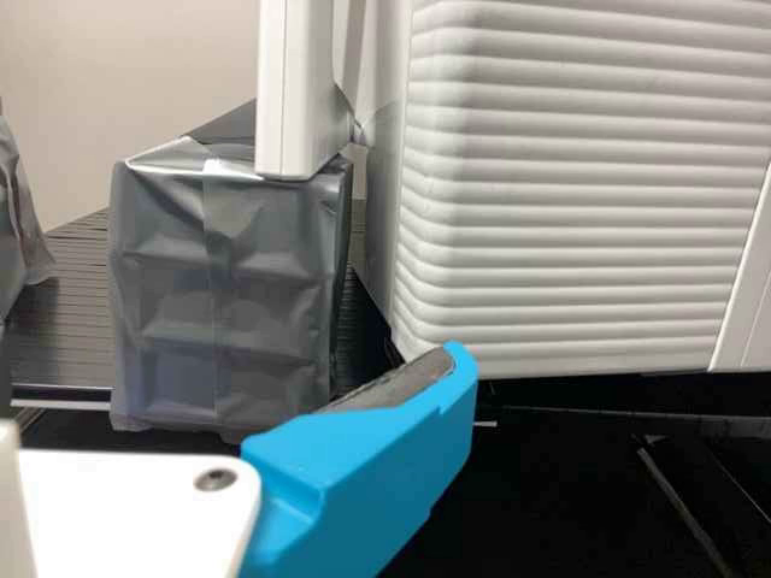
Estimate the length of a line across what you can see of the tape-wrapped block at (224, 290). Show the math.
Actual size ≈ 12.5 cm
Endpoints: (216, 429), (234, 140)
Apparent size = √((234 - 216)² + (429 - 140)²) = 290 px
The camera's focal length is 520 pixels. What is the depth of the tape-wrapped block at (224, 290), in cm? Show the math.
Depth = focal length · actual size / apparent size = 520 · 12.5 / 290 = 22.4 cm
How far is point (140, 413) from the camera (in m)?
0.230
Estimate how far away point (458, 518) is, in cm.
39.2
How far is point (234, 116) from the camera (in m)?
0.246
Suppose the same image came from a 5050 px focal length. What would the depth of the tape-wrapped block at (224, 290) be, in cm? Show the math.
Depth = focal length · actual size / apparent size = 5050 · 12.5 / 290 = 217.7 cm
